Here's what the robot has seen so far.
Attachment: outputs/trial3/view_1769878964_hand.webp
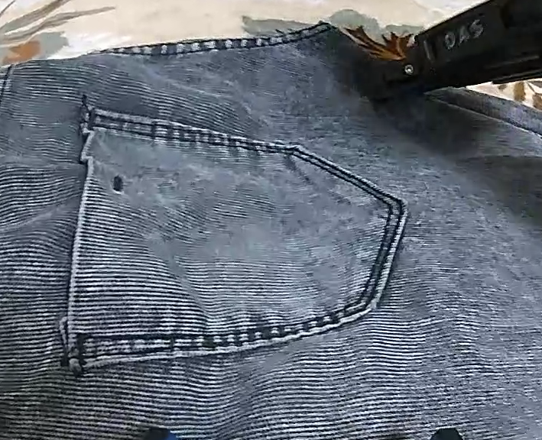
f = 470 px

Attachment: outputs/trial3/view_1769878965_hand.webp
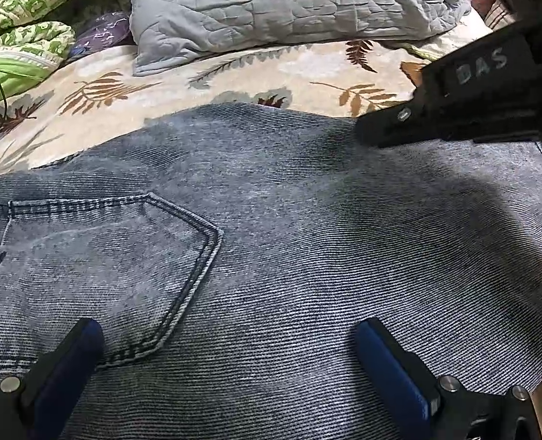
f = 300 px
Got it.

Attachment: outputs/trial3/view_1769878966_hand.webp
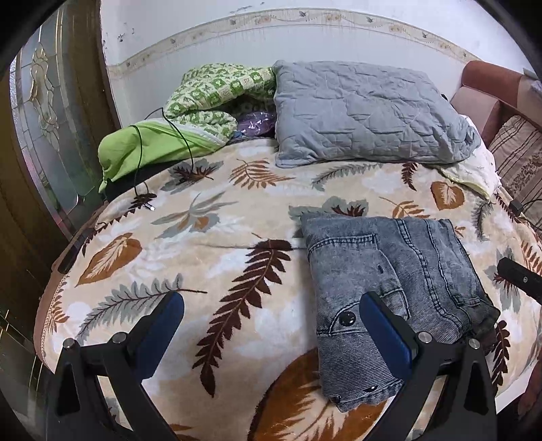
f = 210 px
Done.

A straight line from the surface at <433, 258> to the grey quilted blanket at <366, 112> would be 417mm long.
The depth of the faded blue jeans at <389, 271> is 189mm.
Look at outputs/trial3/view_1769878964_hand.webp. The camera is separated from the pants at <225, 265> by 158mm.
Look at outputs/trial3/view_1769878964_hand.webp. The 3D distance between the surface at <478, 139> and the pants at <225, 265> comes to 171mm.
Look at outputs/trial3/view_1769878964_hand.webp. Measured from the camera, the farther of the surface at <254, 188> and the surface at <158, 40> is the surface at <158, 40>.
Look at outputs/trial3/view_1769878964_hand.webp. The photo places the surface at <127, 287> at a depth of 139mm.
